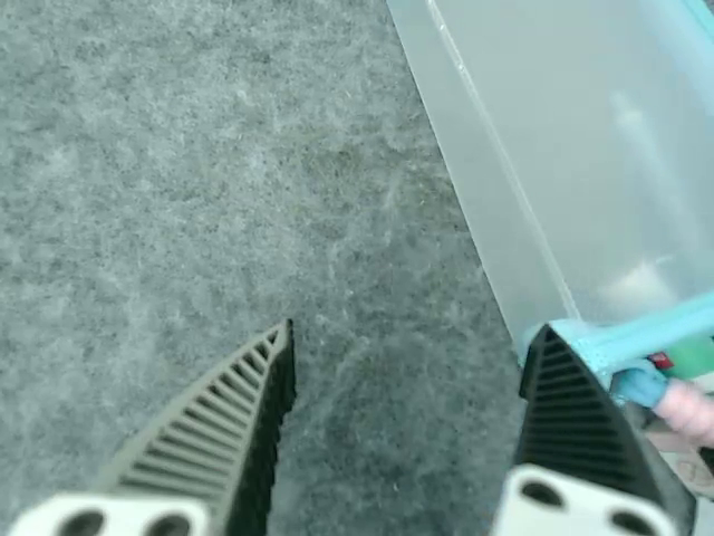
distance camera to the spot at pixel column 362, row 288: 6in.
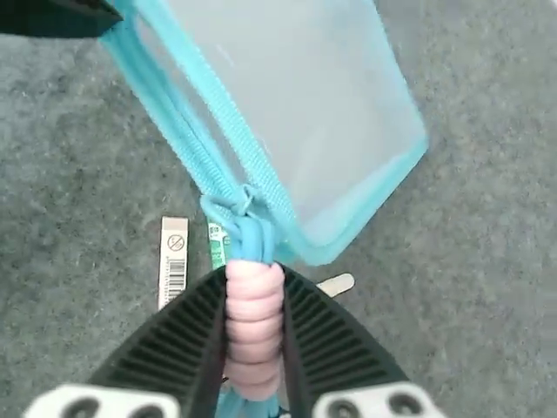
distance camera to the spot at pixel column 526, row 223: 13in.
